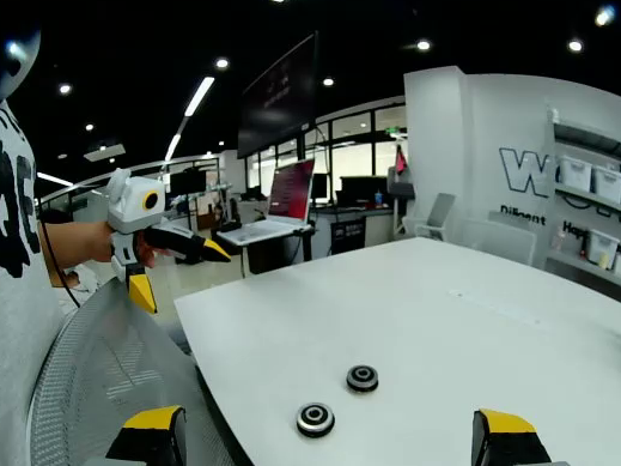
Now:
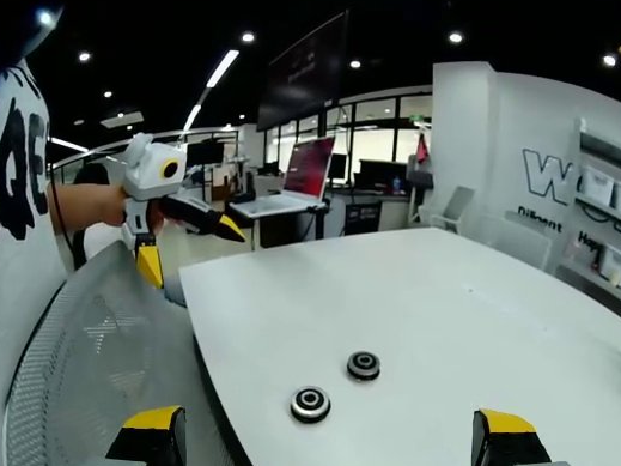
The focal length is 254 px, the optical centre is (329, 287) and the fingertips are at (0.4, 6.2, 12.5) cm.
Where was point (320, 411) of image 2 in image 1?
[325, 425]
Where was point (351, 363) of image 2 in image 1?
[350, 377]
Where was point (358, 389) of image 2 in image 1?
[359, 401]
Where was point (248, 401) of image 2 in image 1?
[255, 422]
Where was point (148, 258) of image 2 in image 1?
[140, 286]
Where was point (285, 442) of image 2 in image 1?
[294, 457]
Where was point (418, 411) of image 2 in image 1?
[417, 418]
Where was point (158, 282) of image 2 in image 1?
[151, 307]
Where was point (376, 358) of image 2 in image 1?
[373, 370]
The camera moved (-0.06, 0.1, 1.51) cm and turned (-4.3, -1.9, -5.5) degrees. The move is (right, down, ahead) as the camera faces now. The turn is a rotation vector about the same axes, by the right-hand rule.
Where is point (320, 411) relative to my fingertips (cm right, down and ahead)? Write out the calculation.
Same point in image 1: (325, 425)
Lens distortion: too large to triangulate
Depth: about 24.5 cm
Right of the camera: about -0.9 cm
Down from the camera: about 13.0 cm
Offset = (right, down, depth) - fingertips = (-0.9, 13.0, 24.5) - (0.4, 6.2, 12.5) = (-1.3, 6.8, 12.0) cm
Between the fingers? no
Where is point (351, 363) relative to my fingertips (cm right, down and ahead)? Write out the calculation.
Same point in image 1: (350, 377)
Lens distortion: small
With the camera's turn undone = (350, 377) rotated by (4.3, 1.9, 5.5) degrees = (350, 358)
Shift in y = 358 - 363 = -5 px, too small to triangulate
Depth: about 31.3 cm
Right of the camera: about 2.8 cm
Down from the camera: about 9.6 cm
Offset = (right, down, depth) - fingertips = (2.8, 9.6, 31.3) - (0.4, 6.2, 12.5) = (2.4, 3.4, 18.8) cm
Between the fingers? no
